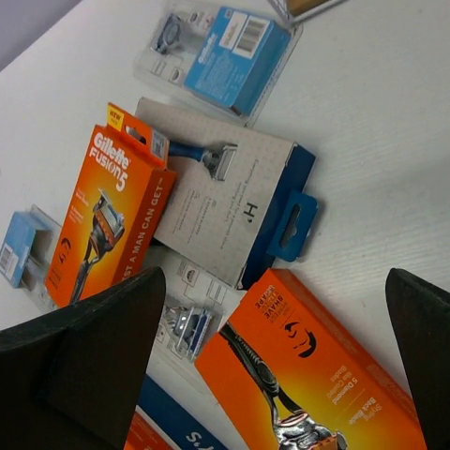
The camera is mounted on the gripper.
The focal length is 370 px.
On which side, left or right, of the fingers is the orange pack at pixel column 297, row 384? Right
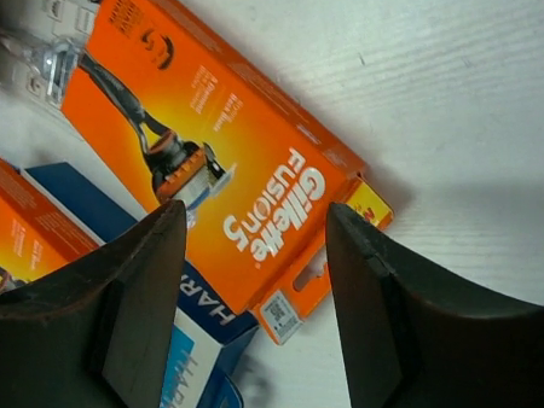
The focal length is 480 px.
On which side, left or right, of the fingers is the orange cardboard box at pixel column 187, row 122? Left
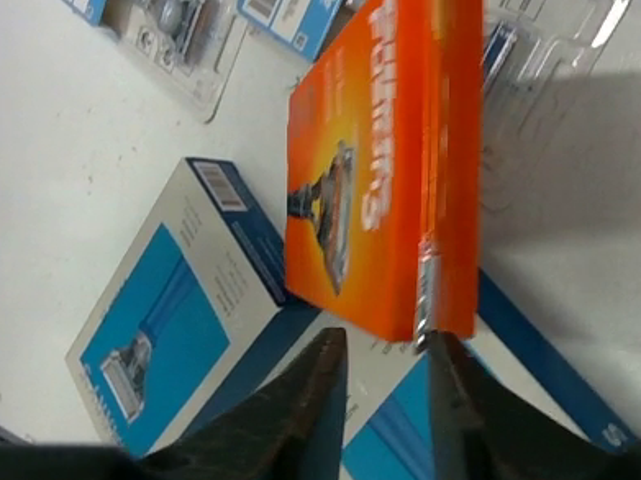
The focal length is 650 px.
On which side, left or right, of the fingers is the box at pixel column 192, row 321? Left
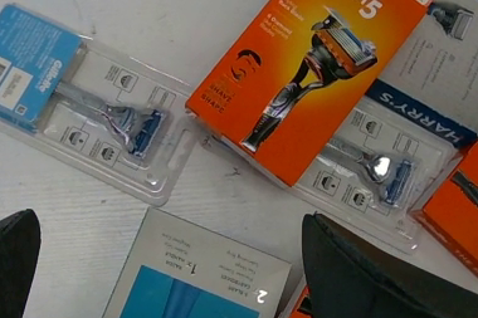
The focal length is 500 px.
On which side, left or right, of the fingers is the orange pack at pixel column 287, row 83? Right
